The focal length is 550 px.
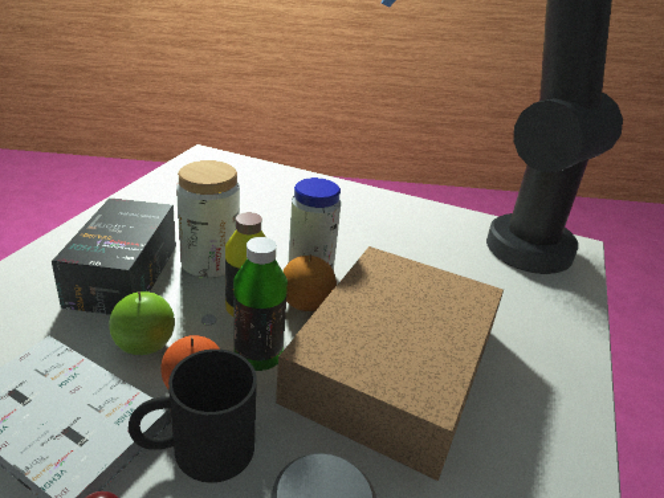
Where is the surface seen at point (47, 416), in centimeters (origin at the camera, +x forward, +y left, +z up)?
(49.6, 26.6, -15.7)

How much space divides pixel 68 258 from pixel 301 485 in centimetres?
37.3

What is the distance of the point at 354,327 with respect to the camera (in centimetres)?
57.7

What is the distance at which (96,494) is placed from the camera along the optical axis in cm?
42.3

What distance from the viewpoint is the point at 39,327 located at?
0.62m

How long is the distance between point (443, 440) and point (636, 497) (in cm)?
138.4

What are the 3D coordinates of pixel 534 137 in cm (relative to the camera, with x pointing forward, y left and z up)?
(74.3, -26.5, 14.8)

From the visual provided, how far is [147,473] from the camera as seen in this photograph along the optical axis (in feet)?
1.59

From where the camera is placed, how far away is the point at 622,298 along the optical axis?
92.25 inches

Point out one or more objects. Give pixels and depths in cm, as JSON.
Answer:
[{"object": "mug", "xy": [206, 435], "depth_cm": 45.1}, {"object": "box", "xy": [391, 358], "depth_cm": 54.5}, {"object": "jar", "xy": [206, 215], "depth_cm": 67.1}]

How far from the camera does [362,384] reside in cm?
51.2

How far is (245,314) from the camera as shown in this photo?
562 millimetres

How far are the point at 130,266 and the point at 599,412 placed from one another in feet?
1.74

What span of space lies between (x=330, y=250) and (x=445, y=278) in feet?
0.49

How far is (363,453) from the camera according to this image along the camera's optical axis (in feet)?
1.74
